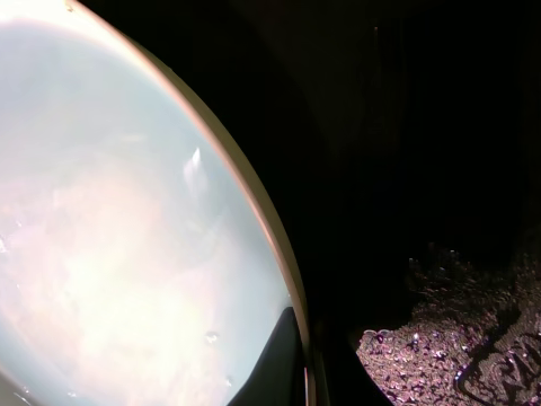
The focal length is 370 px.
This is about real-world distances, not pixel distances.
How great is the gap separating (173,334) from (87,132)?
0.065m

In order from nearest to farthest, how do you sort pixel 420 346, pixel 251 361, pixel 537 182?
1. pixel 537 182
2. pixel 420 346
3. pixel 251 361

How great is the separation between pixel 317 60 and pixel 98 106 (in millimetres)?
58

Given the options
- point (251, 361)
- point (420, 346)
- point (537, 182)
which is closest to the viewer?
point (537, 182)

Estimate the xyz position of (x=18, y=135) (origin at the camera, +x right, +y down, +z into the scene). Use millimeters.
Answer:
(-74, -20, 112)

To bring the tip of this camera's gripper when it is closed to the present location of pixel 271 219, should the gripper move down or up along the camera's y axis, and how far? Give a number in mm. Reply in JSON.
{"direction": "up", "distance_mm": 31}

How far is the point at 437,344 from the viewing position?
84 mm

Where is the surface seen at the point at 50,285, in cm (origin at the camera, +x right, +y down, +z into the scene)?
(-7.7, 2.9, 13.4)

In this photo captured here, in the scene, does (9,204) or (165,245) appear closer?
(165,245)

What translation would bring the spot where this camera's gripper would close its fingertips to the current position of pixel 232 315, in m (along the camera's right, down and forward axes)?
(-0.017, -0.003, 0.009)

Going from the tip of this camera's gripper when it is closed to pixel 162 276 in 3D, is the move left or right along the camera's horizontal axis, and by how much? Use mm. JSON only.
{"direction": "left", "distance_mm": 38}

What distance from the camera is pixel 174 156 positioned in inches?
3.63

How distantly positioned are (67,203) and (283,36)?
83 millimetres

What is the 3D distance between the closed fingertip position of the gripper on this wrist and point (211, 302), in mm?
27

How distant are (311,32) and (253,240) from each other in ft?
0.160

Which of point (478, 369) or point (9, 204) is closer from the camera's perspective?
point (478, 369)

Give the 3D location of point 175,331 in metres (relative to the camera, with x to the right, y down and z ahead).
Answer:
(-0.029, 0.040, 0.116)

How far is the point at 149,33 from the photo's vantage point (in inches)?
3.39

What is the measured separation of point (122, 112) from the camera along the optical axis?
9.3 centimetres

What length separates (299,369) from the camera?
0.068 metres

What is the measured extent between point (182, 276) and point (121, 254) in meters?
0.022

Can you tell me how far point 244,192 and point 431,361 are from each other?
0.061 metres

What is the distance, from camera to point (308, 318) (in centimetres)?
8.9

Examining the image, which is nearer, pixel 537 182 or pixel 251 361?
pixel 537 182

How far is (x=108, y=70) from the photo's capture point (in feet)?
0.297

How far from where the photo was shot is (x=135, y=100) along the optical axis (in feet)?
0.297

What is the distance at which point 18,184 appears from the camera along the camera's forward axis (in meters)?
0.121
